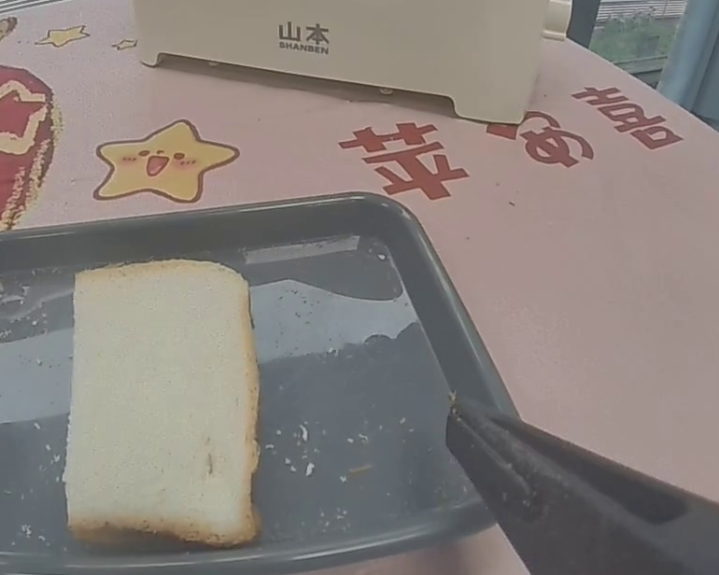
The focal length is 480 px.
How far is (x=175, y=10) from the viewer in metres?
0.224

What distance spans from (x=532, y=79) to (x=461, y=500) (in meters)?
0.192

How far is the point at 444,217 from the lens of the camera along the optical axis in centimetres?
18.9

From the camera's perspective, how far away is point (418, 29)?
20.8cm

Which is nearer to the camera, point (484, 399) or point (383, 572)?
point (383, 572)

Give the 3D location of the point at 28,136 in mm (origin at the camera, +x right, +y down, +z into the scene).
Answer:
(-165, -71, 199)

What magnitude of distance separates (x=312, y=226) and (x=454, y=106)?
115 mm

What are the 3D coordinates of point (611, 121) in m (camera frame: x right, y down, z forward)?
(0.140, -0.082, 0.252)

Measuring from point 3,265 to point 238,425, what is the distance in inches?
4.17

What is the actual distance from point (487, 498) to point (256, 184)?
5.51 inches

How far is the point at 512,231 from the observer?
18.7 cm

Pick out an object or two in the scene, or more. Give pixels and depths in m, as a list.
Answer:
- bread slice (165,397): 0.102 m
- dark grey tray (433,331): 0.147 m

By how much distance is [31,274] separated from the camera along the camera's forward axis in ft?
0.458

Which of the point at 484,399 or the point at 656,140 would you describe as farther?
the point at 656,140

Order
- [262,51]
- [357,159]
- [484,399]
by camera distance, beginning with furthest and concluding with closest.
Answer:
1. [262,51]
2. [357,159]
3. [484,399]

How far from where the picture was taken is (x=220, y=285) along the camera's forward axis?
131mm

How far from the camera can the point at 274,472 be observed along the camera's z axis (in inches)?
4.62

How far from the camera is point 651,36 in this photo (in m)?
1.905
